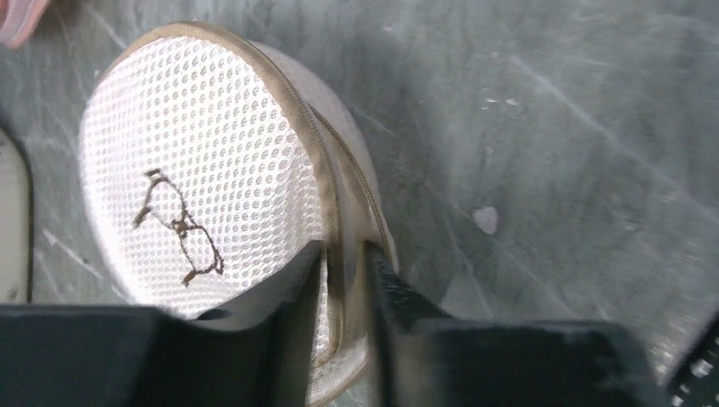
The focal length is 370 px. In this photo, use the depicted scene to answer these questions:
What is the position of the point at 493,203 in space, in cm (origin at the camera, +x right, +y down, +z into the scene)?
(5.1, -0.1, 13.7)

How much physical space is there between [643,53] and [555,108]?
0.03 meters

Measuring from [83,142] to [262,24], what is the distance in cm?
10.6

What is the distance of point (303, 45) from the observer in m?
0.17

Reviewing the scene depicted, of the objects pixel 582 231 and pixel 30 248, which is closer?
pixel 582 231

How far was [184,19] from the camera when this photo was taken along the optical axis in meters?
0.20

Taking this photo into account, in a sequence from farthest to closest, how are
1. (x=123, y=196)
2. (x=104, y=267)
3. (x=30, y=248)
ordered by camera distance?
(x=30, y=248) > (x=104, y=267) > (x=123, y=196)

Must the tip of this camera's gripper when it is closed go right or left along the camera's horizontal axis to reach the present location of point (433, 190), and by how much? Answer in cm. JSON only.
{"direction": "right", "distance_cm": 3.6}

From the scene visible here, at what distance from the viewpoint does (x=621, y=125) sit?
114mm

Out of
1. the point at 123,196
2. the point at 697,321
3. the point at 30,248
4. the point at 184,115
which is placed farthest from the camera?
the point at 30,248

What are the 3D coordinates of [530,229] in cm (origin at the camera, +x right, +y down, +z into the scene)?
(6.2, 0.9, 13.3)

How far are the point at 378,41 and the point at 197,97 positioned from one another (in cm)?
7.5

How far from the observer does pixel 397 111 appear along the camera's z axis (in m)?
0.15

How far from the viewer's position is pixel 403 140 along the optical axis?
0.493 ft

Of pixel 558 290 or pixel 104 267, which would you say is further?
pixel 104 267

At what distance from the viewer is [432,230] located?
0.15 m

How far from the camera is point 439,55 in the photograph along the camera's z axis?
0.14 metres

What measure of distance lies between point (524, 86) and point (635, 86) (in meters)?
0.03

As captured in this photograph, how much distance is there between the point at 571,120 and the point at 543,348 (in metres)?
0.11

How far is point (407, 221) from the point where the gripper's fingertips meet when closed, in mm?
30

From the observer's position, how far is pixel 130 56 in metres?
0.15

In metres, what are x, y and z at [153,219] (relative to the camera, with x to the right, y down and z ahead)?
(-0.096, 0.006, 0.171)

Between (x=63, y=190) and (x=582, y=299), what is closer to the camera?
(x=582, y=299)

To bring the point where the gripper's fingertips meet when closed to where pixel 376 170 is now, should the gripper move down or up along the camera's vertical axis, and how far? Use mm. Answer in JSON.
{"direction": "up", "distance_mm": 33}

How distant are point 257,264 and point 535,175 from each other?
0.11 meters

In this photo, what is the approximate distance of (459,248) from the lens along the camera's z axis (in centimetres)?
14.6

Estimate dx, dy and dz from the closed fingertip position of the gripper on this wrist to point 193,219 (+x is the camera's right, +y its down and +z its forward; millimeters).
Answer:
(-66, -12, 11)
